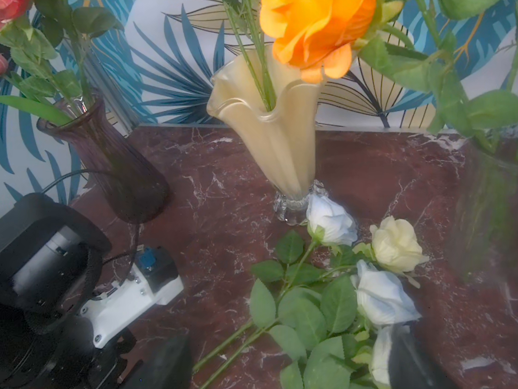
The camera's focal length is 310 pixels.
In the gripper's forward direction, the gap from the tips to the loose roses at (x=379, y=291) measures 7.4 inches.
Aligning the TCP with the loose roses at (x=379, y=291) requires a shift to the right.
